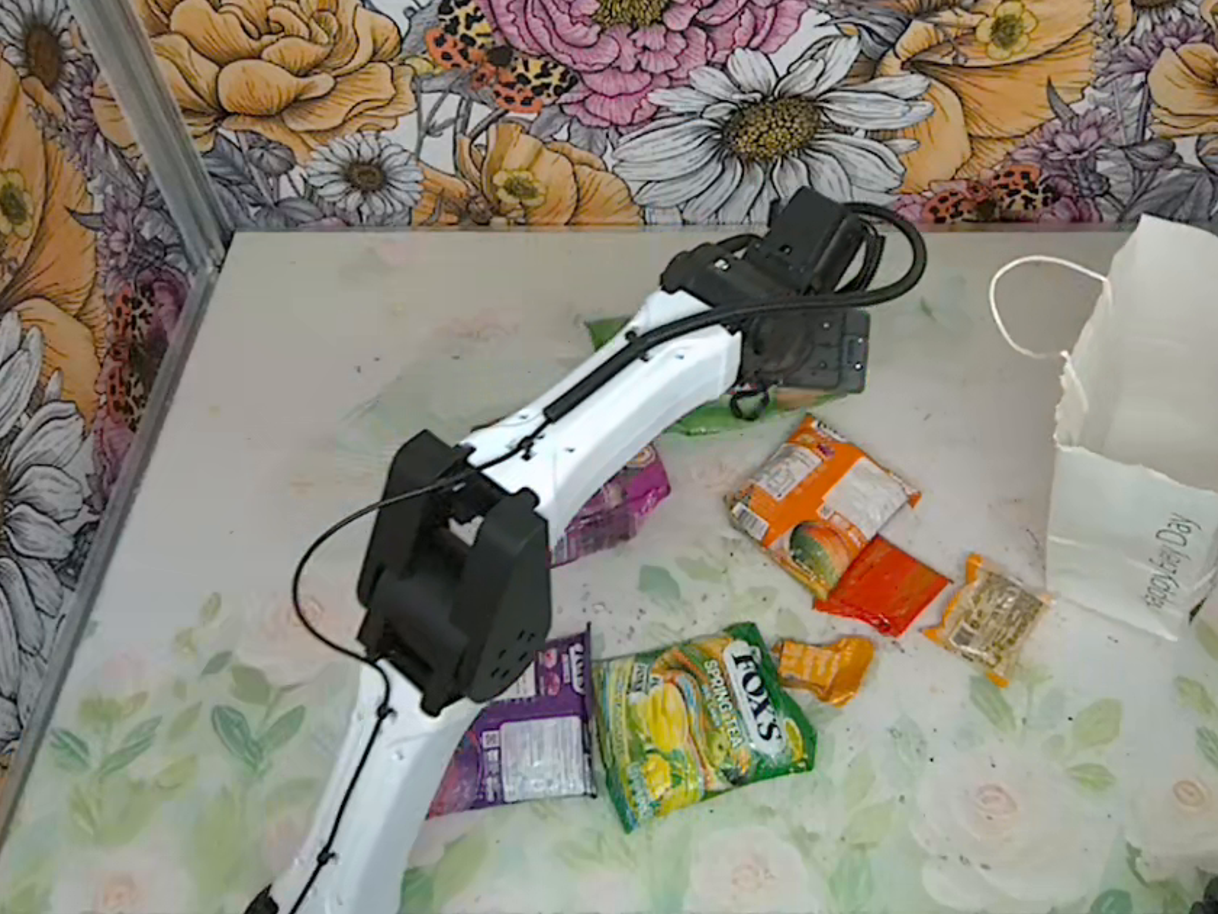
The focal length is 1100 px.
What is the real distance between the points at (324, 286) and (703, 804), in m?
0.677
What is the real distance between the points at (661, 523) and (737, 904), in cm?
31.5
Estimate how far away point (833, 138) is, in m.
1.175
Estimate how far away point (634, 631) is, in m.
0.932
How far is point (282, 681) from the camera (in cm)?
90.4
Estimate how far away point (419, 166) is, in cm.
119.3
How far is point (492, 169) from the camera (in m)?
1.201
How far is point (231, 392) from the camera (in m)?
1.099
